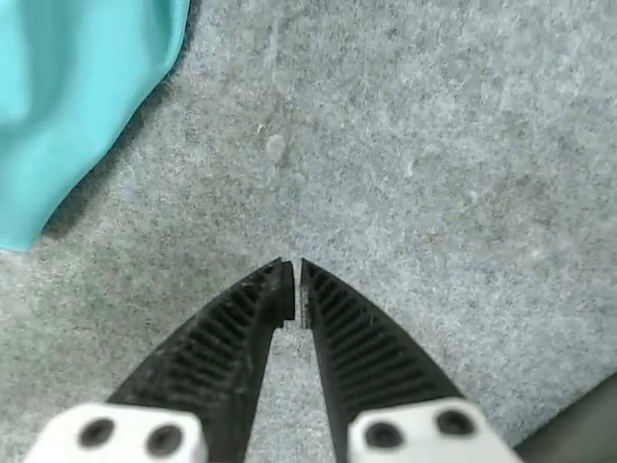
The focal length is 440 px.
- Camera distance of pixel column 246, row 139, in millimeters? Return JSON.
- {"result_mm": 200}
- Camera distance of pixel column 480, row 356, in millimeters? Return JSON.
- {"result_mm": 215}
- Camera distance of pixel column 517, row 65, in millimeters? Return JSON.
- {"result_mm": 186}
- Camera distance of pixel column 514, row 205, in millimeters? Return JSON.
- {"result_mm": 199}
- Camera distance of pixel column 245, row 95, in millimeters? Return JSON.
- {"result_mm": 196}
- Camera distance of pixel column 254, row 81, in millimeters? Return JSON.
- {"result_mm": 194}
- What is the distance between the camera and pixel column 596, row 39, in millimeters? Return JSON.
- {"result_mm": 182}
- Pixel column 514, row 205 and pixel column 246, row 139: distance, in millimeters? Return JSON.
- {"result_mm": 125}
